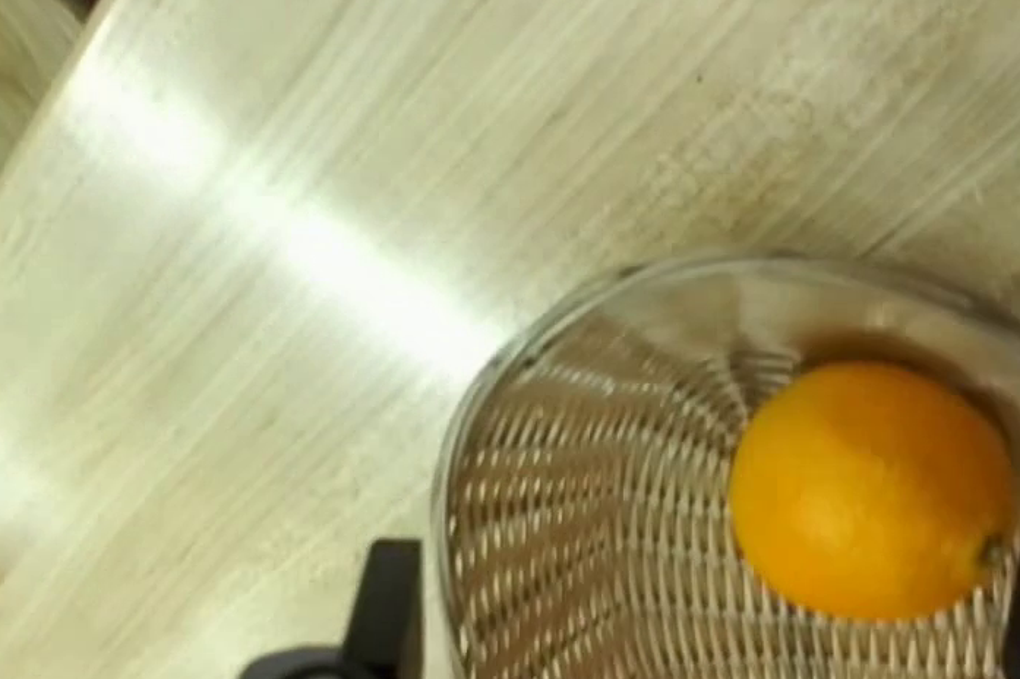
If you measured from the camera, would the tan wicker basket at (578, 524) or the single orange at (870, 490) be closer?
Going with the single orange.
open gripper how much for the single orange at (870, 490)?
5.6 cm, roughly.
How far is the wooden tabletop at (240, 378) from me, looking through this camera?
Its depth is about 31.9 cm.
